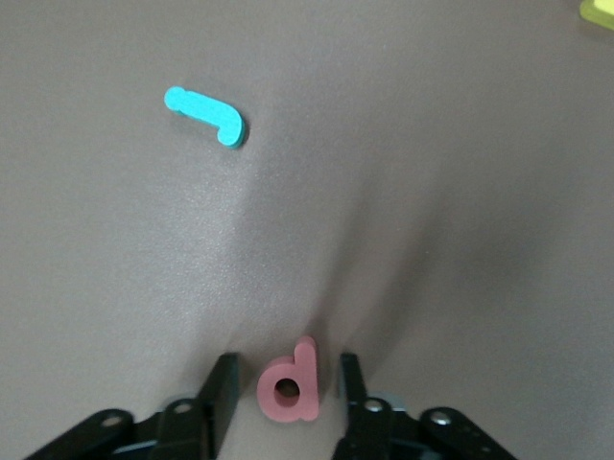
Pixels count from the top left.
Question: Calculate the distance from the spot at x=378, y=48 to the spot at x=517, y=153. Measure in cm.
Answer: 7.2 centimeters.

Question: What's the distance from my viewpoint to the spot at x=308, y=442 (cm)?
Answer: 15.7 centimeters.

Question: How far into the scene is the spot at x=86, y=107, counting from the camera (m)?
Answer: 0.154 meters.

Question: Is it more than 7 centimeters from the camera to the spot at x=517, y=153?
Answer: Yes.

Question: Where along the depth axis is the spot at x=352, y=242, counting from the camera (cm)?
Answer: 15.4 centimeters.

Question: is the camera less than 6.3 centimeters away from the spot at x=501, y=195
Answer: No.

